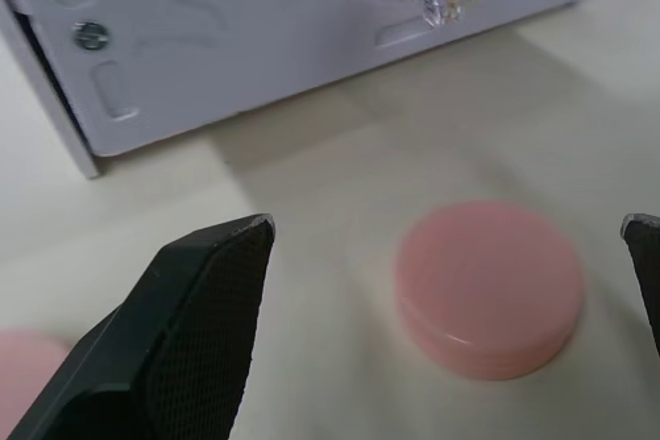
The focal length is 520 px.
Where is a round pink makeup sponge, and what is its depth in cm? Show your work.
Position in the image: (488, 274)
Edge pixels: (397, 290), (582, 290)
Size in the image = 582 - 397 = 185 px
Real size: about 5.3 cm
Depth = focal length * real size / size in the image = 520 * 5.3 / 185 = 14.9 cm
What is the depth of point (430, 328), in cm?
13.8
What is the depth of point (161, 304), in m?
0.06
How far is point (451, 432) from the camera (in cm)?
13.2
